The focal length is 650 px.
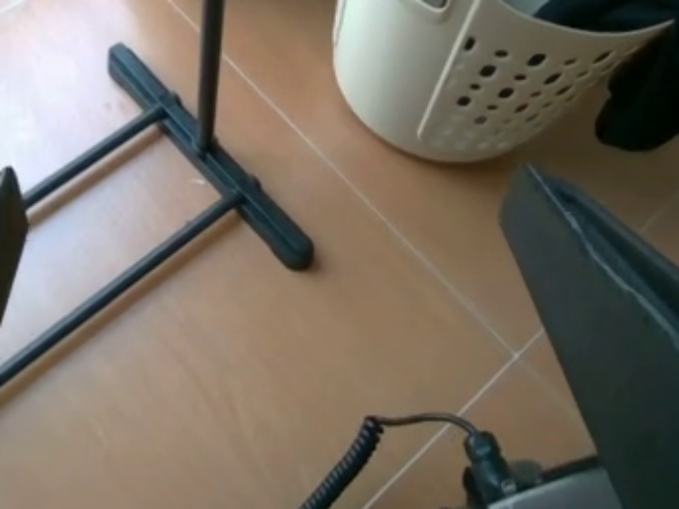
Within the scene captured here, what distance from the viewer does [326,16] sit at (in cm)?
103.8

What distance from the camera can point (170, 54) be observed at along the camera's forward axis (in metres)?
0.968

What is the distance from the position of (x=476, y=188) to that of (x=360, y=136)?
177 millimetres

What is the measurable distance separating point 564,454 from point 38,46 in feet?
3.017

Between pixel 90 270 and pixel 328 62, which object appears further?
pixel 328 62

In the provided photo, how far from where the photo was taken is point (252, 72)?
98.2cm

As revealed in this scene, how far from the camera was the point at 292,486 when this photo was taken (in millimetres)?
762

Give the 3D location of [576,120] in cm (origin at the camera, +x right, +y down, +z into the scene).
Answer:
(33.6, -19.7, 100.7)

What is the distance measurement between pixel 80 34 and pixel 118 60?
10.9cm

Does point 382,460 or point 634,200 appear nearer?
point 382,460

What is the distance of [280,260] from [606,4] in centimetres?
47.5

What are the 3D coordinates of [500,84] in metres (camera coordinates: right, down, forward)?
(0.171, -0.187, 0.741)

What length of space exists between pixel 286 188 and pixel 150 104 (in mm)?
234

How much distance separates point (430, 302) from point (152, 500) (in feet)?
1.373

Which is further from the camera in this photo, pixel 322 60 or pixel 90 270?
pixel 322 60

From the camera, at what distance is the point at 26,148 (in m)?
0.872

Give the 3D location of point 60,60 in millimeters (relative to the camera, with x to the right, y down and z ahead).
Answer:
(-431, -301, 935)

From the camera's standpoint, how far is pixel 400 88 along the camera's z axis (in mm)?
828

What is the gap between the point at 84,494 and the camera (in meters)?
0.722

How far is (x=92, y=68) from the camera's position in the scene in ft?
3.073

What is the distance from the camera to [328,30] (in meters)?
1.030
